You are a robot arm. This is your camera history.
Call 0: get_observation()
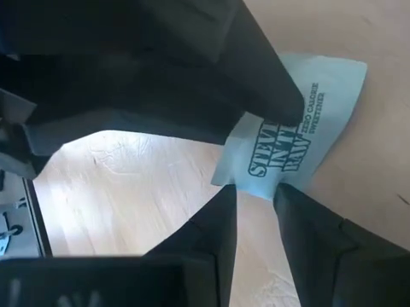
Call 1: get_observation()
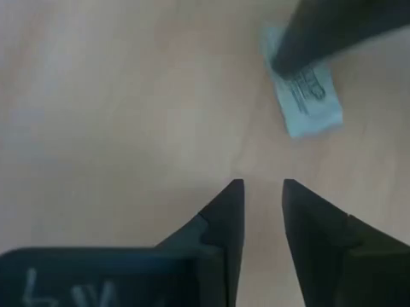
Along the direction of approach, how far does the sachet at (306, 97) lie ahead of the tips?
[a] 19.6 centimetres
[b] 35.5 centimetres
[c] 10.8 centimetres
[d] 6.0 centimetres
d
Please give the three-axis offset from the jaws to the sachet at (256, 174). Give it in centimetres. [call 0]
left: 0.3 centimetres, then up: 1.3 centimetres, then back: 0.3 centimetres
